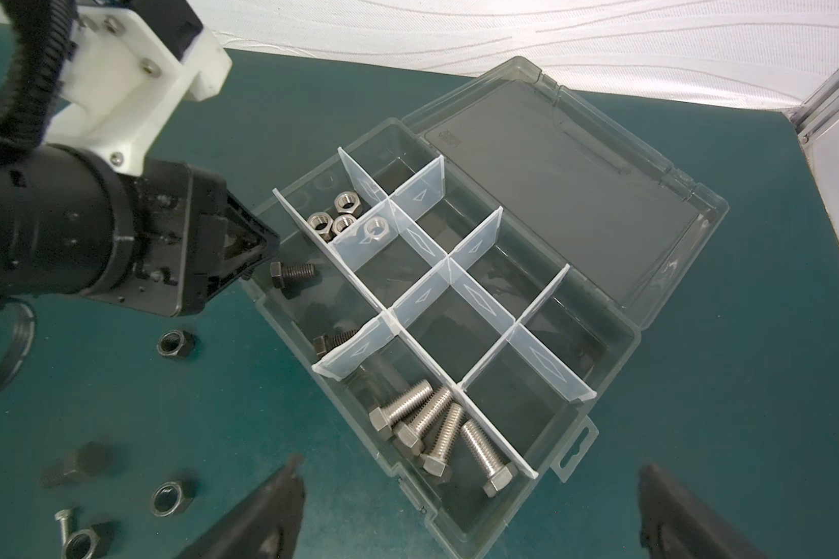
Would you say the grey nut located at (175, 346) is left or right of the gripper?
That's left.
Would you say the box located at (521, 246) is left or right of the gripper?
That's right.
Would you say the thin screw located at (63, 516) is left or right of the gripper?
That's left.
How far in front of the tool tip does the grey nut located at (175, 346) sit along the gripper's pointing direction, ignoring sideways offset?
18.1 centimetres.
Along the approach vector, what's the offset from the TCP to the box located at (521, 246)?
About 24.1 centimetres, forward only.
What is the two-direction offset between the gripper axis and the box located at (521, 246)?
Go 5.4 centimetres right and 2.3 centimetres down.
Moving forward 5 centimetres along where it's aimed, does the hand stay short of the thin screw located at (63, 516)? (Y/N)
Y
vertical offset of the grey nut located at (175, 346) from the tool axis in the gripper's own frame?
You'd move 8.4 centimetres down.
